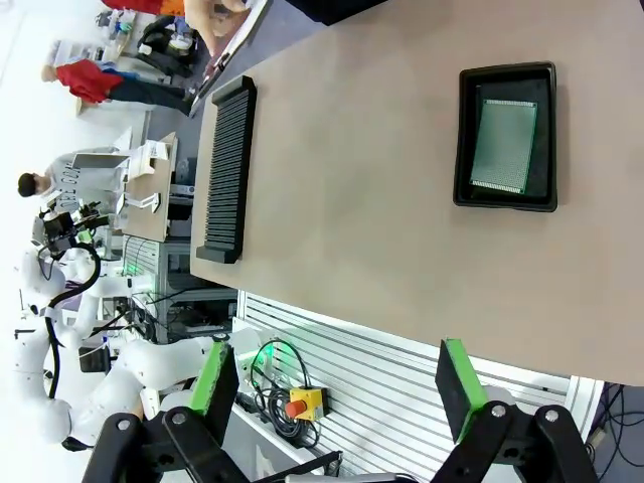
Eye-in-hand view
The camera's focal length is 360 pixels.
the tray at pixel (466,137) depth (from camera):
440 millimeters
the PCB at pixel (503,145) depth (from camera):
417 millimeters
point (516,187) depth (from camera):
404 millimeters
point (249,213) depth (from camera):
869 millimeters
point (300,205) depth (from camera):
727 millimeters
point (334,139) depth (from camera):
661 millimeters
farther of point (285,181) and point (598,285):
Point (285,181)
